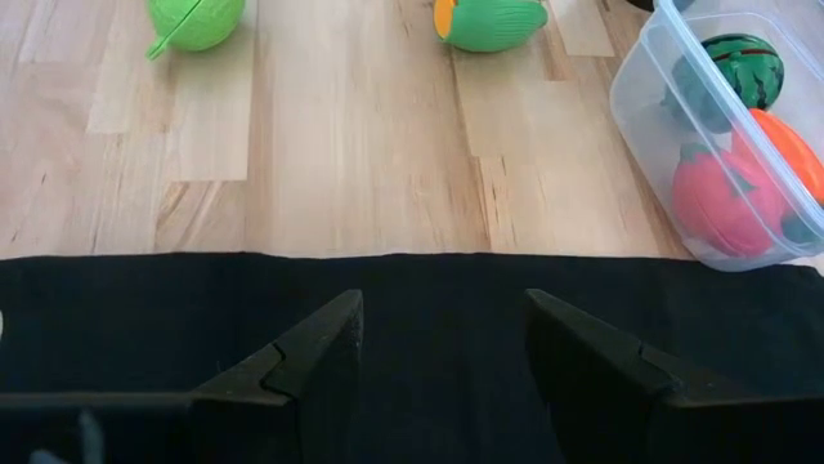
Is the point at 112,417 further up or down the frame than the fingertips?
down
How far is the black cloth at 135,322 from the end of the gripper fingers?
154 mm
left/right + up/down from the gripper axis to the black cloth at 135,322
133 mm left, then 45 mm down
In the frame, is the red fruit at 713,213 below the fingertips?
no
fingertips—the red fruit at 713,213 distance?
209 mm
